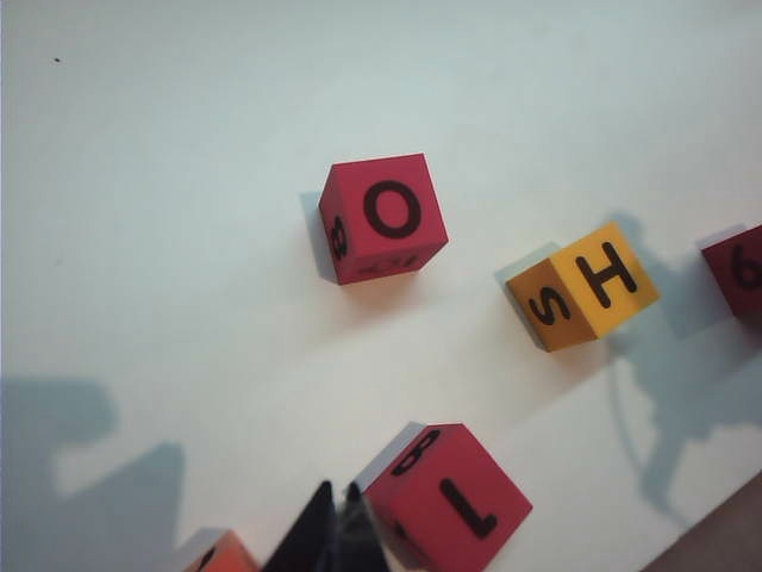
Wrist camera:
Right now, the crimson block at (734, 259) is 36.1cm from the gripper tips.
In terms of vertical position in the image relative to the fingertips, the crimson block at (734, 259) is further up.
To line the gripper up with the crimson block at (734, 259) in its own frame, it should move 23.4cm right and 7.9cm down.
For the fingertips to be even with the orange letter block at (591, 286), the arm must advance 19.0cm.
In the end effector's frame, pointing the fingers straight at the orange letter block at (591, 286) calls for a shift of 11.4cm right and 6.1cm down.
